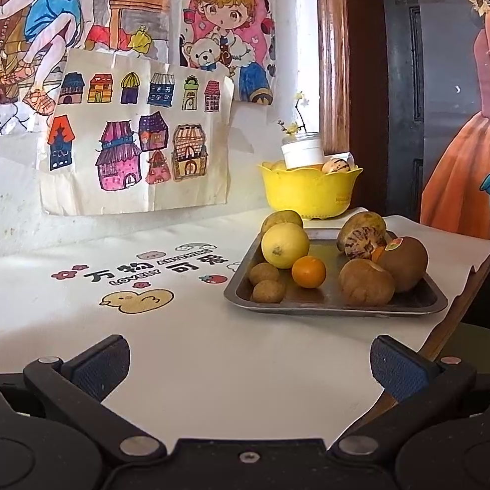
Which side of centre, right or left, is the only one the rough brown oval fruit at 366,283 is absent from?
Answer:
Left.
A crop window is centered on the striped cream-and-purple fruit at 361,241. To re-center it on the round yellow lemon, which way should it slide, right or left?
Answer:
Left.
